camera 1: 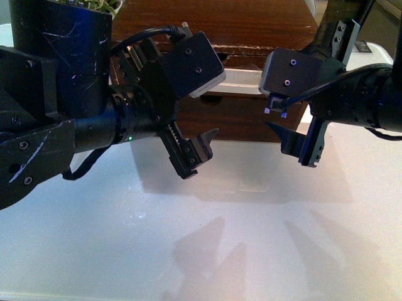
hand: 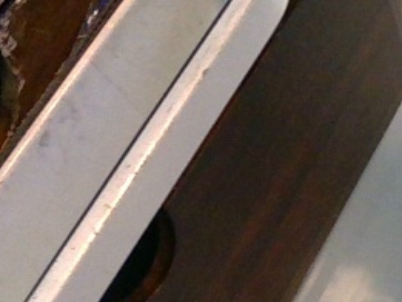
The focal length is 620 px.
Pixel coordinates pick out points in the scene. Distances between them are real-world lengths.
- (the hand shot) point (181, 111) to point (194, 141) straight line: 0.009 meters
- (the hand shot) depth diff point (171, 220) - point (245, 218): -0.035 meters
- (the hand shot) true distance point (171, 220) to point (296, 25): 0.083 meters
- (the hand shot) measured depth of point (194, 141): 0.151 meters
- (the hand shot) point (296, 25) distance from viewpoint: 0.225 meters
